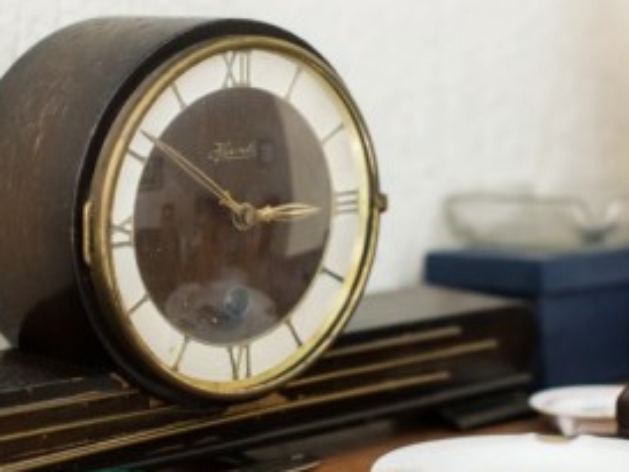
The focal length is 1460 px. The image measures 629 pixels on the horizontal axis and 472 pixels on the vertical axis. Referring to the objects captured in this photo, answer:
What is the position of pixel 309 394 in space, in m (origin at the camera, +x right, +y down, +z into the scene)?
(0.00, 0.11, 1.03)

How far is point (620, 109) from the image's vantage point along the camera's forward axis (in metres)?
1.57

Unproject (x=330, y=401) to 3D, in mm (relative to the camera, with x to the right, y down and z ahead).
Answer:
(11, 119, 1041)

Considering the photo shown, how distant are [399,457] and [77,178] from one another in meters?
0.28

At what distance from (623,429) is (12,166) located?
45 cm

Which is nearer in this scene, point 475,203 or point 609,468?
point 609,468

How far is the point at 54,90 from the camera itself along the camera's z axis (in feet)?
3.06

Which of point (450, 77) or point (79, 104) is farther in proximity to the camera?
point (450, 77)

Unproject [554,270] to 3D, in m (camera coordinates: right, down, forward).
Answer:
(0.20, 0.03, 1.23)

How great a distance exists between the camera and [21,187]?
920 millimetres

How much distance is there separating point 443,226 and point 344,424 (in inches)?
14.9

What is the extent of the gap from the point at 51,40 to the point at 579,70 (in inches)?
27.7

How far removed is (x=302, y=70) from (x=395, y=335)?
0.74ft

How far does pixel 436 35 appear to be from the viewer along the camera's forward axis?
1.38 m

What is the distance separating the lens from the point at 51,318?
0.93 metres

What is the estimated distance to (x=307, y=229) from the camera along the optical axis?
99 centimetres

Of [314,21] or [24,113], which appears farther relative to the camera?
[314,21]

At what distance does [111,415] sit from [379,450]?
0.25m

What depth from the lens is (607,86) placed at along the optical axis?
61.3 inches

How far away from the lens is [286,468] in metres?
1.00

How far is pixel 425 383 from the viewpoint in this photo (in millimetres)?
1108
